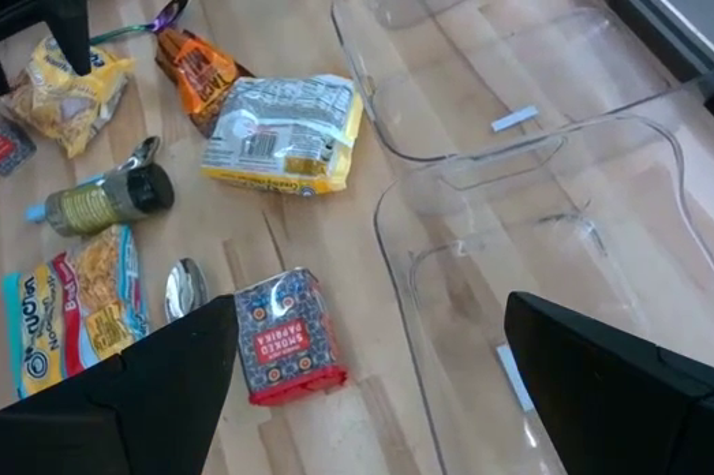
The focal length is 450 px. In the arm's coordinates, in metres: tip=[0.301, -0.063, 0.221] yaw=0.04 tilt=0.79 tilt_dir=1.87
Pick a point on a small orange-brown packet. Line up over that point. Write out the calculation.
Small orange-brown packet: pixel (195, 63)
Spot straight below the gripper: (438, 391)
Offset right in the picture ≈ -0.213 m
Offset up in the picture ≈ 0.319 m
Picture right, in the arm's axes = (cos(yaw), sin(yaw)) = (cos(0.04), sin(0.04)) = (0.999, 0.040)
Picture up, in the arm's axes = (-sin(yaw), cos(yaw)) = (-0.040, 0.999)
Move = offset right × picture right + offset up × picture up = -0.213 × (0.999, 0.040) + 0.319 × (-0.040, 0.999) = (-0.226, 0.310) m
New position = tip + move = (0.301, -0.063) + (-0.226, 0.310) = (0.075, 0.247) m
Distance to move = √((-0.226)² + 0.310²) = 0.384 m
Lined up to begin with (within 0.02 m)? 0.384 ≥ 0.02, so no
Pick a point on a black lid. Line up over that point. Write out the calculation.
Black lid: pixel (149, 186)
Spot straight below the gripper: (438, 391)
Offset right in the picture ≈ -0.231 m
Offset up in the picture ≈ 0.171 m
Picture right, in the arm's axes = (cos(yaw), sin(yaw)) = (cos(0.04), sin(0.04)) = (0.999, 0.040)
Picture up, in the arm's axes = (-sin(yaw), cos(yaw)) = (-0.040, 0.999)
Move = offset right × picture right + offset up × picture up = -0.231 × (0.999, 0.040) + 0.171 × (-0.040, 0.999) = (-0.238, 0.162) m
New position = tip + move = (0.301, -0.063) + (-0.238, 0.162) = (0.063, 0.099) m
Distance to move = √((-0.238)² + 0.162²) = 0.288 m
Lined up to begin with (within 0.02 m)? 0.288 ≥ 0.02, so no
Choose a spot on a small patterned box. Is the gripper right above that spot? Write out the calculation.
Small patterned box: pixel (290, 355)
Spot straight below the gripper: (438, 391)
Offset right in the picture ≈ -0.093 m
Offset up in the picture ≈ 0.022 m
Picture right, in the arm's axes = (cos(yaw), sin(yaw)) = (cos(0.04), sin(0.04)) = (0.999, 0.040)
Picture up, in the arm's axes = (-sin(yaw), cos(yaw)) = (-0.040, 0.999)
Move = offset right × picture right + offset up × picture up = -0.093 × (0.999, 0.040) + 0.022 × (-0.040, 0.999) = (-0.094, 0.018) m
New position = tip + move = (0.301, -0.063) + (-0.094, 0.018) = (0.207, -0.045) m
Distance to move = √((-0.094)² + 0.018²) = 0.096 m
Lined up (within 0.02 m)? 0.096 ≥ 0.02, so no
